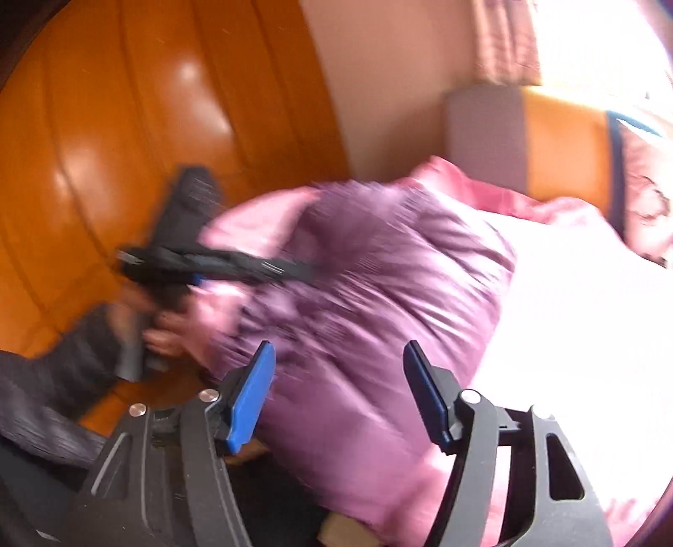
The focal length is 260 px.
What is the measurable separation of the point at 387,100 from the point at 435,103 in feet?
0.982

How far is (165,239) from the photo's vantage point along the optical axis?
15.4 cm

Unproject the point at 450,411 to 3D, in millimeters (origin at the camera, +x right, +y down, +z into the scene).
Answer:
(38, 42, 72)

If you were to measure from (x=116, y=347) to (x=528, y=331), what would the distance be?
1.409ft

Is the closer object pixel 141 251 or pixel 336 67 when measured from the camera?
pixel 141 251

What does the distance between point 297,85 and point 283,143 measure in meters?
0.414

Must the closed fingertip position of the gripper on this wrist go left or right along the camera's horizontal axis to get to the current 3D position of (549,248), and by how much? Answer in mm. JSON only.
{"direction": "right", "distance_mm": 402}

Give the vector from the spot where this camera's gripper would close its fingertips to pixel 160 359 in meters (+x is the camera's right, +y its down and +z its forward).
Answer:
(-0.148, 0.028, 0.047)

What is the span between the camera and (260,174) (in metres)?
1.257

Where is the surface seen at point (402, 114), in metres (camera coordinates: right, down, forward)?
(0.387, -0.965, 1.240)

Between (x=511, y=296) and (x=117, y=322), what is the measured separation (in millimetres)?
453

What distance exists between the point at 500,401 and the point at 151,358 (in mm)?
320

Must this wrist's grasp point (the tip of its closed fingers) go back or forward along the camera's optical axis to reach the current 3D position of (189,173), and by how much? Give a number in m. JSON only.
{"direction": "forward", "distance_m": 0.038}

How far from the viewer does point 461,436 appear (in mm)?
63

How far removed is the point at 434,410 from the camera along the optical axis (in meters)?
0.077

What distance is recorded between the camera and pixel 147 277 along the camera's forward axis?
0.162 m

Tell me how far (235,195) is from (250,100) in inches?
20.88

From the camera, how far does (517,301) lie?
295mm

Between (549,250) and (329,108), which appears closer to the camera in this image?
(549,250)

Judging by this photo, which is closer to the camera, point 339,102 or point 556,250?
point 556,250

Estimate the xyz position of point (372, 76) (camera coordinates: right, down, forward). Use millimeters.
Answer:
(219, -1225, 1190)

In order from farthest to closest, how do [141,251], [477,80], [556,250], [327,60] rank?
[327,60] > [477,80] > [556,250] > [141,251]

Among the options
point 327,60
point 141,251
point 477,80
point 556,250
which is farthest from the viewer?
point 327,60

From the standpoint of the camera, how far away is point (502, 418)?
67 millimetres

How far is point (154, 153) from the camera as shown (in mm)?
807

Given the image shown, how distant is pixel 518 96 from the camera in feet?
2.380

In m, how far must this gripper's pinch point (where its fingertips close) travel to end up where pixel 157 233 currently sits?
0.148
